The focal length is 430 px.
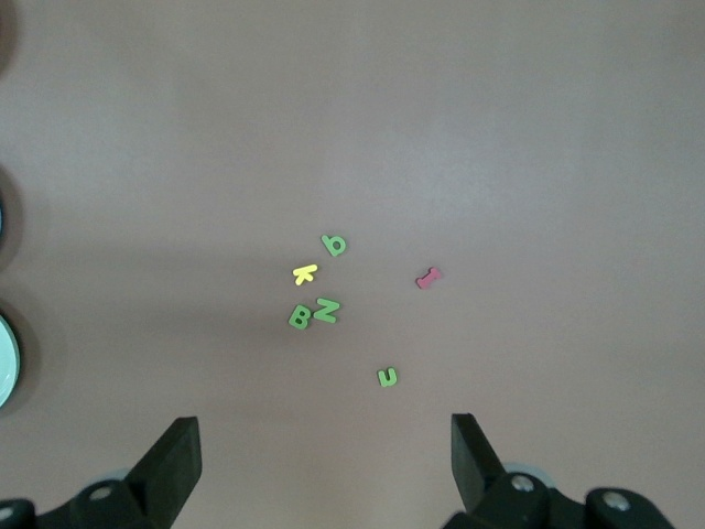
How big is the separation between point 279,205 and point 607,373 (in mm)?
512

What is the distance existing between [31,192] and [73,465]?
40.2cm

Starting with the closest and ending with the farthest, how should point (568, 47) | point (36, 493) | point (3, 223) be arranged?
point (568, 47) → point (3, 223) → point (36, 493)

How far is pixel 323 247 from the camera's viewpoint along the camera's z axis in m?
0.579

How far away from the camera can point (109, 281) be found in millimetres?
590

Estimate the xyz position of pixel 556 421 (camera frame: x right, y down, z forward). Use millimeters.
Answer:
(288, 221, 604)

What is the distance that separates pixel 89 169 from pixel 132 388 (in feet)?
1.025

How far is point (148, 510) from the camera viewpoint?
114 millimetres

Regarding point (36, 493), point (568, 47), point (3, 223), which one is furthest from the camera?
point (36, 493)

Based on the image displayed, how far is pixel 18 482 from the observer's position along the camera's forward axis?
633mm

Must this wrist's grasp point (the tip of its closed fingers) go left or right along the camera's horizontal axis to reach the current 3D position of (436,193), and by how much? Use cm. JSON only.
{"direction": "right", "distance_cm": 12.0}

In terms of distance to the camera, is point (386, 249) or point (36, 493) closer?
point (386, 249)

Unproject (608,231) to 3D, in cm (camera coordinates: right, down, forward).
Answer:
(34.1, -4.6, 56.8)

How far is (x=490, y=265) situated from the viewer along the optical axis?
577mm

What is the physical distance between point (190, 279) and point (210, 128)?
0.206 metres

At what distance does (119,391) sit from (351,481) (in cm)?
36.2

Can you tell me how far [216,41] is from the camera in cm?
54.7

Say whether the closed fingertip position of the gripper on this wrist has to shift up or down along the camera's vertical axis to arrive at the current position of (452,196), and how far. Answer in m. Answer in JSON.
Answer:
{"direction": "up", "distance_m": 0.152}

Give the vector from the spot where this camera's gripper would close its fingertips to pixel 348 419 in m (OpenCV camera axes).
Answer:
(0.002, 0.159, 0.446)

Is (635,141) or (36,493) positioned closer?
(635,141)

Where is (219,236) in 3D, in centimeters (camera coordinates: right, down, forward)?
(-18.4, -4.1, 57.9)

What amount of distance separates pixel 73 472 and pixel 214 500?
0.214m

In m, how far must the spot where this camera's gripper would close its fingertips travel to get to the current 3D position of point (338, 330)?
0.430

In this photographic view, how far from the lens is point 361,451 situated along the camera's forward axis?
2.020 ft

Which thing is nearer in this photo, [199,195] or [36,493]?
[199,195]

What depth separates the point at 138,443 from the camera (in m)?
0.621

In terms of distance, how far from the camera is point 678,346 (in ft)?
1.923
